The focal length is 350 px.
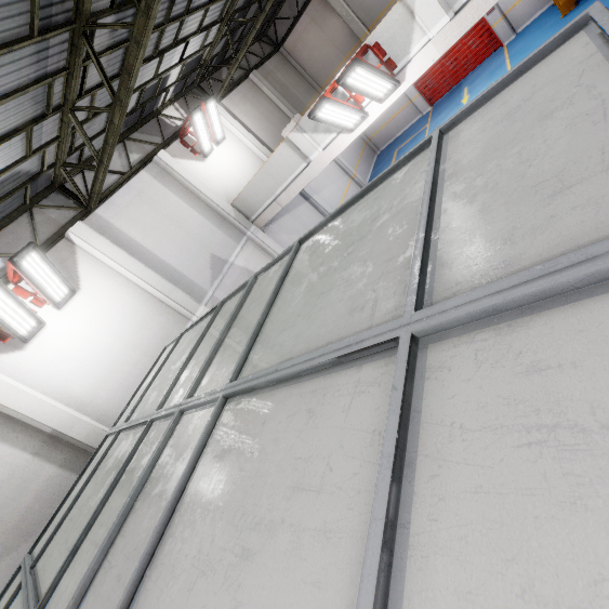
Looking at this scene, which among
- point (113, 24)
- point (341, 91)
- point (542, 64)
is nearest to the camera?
point (542, 64)

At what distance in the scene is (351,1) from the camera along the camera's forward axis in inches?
633

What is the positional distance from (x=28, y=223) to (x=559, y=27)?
61.0 ft

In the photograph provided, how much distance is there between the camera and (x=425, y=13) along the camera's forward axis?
22.3 ft

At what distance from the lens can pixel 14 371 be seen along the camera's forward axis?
24.3ft

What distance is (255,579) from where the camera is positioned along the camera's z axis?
1.43m

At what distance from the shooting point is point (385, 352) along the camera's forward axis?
5.39 ft

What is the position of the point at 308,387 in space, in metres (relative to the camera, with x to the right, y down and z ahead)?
(0.02, 0.47, 1.99)

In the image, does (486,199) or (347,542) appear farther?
(486,199)

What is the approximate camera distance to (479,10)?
6569mm

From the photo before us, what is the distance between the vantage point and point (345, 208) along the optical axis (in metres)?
3.49

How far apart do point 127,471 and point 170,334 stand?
6093mm

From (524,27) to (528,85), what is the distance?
18.9 metres

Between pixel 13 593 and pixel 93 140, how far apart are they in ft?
31.9

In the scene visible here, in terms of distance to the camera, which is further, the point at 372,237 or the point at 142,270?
the point at 142,270

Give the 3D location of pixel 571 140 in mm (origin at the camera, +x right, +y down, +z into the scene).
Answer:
(1174, -726, 1514)

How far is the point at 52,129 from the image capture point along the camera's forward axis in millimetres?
7371

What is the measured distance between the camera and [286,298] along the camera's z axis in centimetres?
328

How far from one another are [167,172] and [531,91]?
38.0 ft

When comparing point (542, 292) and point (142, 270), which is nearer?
point (542, 292)

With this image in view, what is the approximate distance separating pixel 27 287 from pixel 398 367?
9.57 meters

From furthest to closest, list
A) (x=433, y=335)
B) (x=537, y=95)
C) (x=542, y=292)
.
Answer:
(x=537, y=95) > (x=433, y=335) > (x=542, y=292)

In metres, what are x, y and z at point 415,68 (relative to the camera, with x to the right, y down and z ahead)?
(2.49, -5.29, 7.59)
